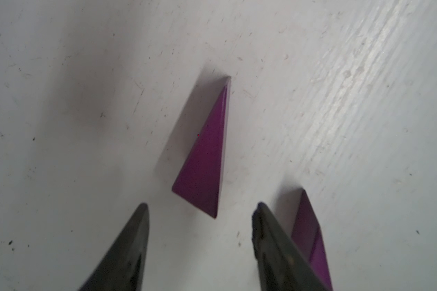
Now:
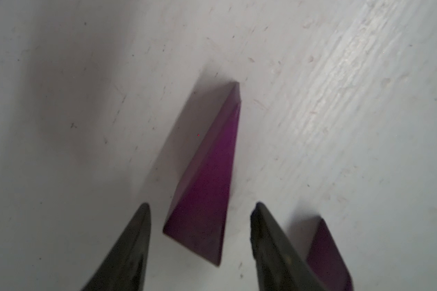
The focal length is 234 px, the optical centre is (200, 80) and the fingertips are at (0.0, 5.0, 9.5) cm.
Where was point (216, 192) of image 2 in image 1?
[211, 157]
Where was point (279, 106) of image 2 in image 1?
[263, 95]
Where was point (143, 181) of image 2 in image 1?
[156, 160]
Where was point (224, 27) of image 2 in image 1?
[218, 34]
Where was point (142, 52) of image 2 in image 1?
[156, 55]
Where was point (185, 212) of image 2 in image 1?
[188, 175]
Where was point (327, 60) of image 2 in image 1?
[299, 57]
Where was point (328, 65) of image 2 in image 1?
[300, 61]
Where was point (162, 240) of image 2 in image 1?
[170, 196]
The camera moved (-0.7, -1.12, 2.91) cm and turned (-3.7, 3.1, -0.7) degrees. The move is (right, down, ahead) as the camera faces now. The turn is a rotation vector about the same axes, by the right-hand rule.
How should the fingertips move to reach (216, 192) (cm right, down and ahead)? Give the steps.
Same point in image 1: (211, 157)
Lens distortion: small
With the camera's turn undone = (211, 157) rotated by (3.7, -3.1, 0.7) degrees = (197, 141)
Disparity in y = 141 - 192 = -51 px
Pixels from centre = 141 - 80 = 61 px
Depth = (focal length * move down - pixels from centre * move ahead) / disparity = (234 * (-1.12) - 61 * 2.91) / (-51) = (-262.08 - 177.51) / (-51) = -439.59 / (-51) = 8.6 cm
Right of the camera ~ 0.6 cm
Down from the camera ~ 3.9 cm
From the fingertips = (right, down, depth) - fingertips = (0.6, 3.9, 8.6) - (0.0, 5.0, 9.5) = (0.6, -1.1, -0.9) cm
If I closed now, would that point be between the fingertips? maybe
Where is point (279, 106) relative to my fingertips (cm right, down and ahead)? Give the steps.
Same point in image 1: (263, 95)
Lens distortion: small
With the camera's turn undone = (263, 95) rotated by (3.7, -3.1, 0.7) degrees = (249, 80)
Disparity in x = 249 - 279 = -30 px
Pixels from centre = 249 - 200 = 49 px
Depth = (focal length * move right - pixels from centre * move ahead) / disparity = (234 * (-0.7) - 49 * 2.91) / (-30) = (-163.8 - 142.59) / (-30) = -306.39 / (-30) = 10.2 cm
Right of the camera = (x - centre x) * depth / focal length = (279 - 200) * 10.2 / 234 = 3.4 cm
Down from the camera = (y - centre y) * depth / focal length = (106 - 80) * 10.2 / 234 = 1.1 cm
From the fingertips = (right, down, depth) - fingertips = (3.4, 1.1, 10.2) - (0.0, 5.0, 9.5) = (3.4, -3.9, 0.7) cm
If I closed now, would that point be between the fingertips? no
